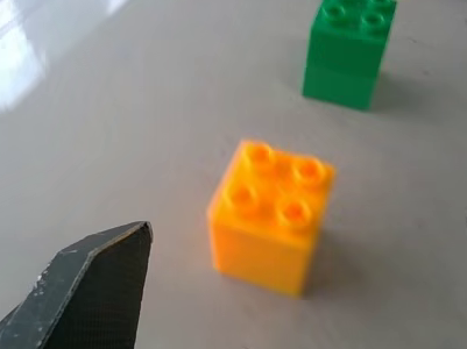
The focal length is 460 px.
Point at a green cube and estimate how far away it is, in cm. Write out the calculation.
Location: (351, 29)
Opposite edges: (310, 36), (383, 53)
Span in the image = sqrt((383 - 310)**2 + (53 - 36)**2) = 75 px
True span ~ 3.0 cm
Depth = focal length * true span / span in the image = 460 * 3.0 / 75 = 18.4 cm
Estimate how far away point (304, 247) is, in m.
0.129
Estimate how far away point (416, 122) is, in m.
0.202
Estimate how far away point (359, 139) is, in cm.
19.5
